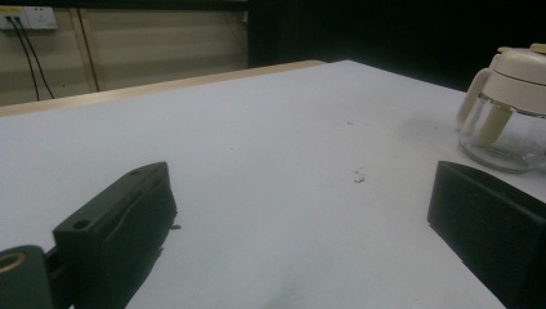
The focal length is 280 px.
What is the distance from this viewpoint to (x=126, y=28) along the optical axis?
1321 millimetres

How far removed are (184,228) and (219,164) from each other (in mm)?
84

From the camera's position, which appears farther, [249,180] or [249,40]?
[249,40]

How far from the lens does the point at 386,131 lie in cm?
36.4

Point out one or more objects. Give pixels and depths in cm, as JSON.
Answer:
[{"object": "jug", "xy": [509, 106], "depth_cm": 28.2}]

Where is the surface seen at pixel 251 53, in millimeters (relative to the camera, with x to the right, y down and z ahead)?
(-127, -601, 1655)

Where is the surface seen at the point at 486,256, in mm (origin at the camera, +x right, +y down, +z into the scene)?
(54, 26, 70)

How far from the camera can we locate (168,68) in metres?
1.55

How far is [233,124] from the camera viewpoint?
0.35m

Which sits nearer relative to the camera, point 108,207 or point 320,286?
point 108,207

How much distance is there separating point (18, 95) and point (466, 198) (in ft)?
5.10

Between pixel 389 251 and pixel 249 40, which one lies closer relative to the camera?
pixel 389 251

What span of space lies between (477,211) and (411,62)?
800mm

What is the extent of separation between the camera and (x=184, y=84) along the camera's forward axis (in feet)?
1.69

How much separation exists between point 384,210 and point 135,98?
1.135 feet

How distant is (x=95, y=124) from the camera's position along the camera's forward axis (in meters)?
0.32

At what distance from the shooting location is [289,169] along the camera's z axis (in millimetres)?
273

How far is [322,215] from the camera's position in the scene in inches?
8.70
